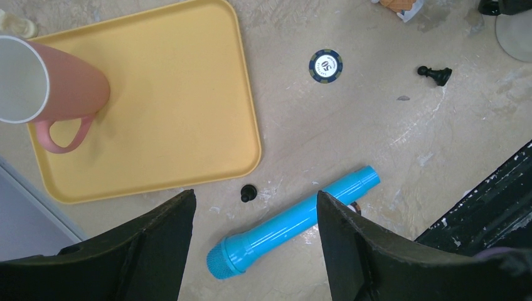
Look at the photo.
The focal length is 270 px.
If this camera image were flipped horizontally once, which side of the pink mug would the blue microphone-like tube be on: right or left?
Left.

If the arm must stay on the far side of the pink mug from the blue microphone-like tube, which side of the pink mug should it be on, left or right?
Left.

